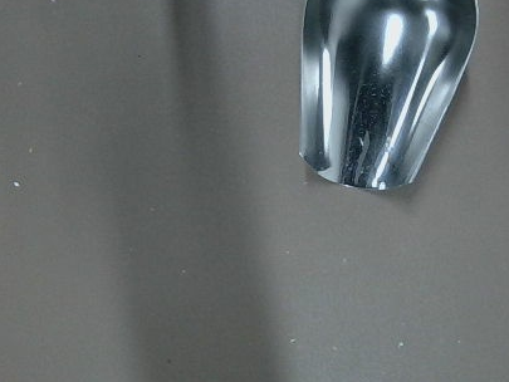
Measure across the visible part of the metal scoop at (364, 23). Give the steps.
Physical size ≈ 9.5 cm
Edges: (304, 19), (476, 31)
Size in the image = √((476 − 304)² + (31 − 19)²) = 172 px
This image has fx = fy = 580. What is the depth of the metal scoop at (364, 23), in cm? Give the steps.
Depth = focal length × physical size ÷ size in the image = 580 × 9.5 ÷ 172 = 32.0 cm
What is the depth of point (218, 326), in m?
0.36
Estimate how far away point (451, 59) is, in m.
0.32
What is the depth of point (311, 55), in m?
0.33
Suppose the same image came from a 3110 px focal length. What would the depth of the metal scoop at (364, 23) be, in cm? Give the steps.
Depth = focal length × physical size ÷ size in the image = 3110 × 9.5 ÷ 172 = 171.8 cm
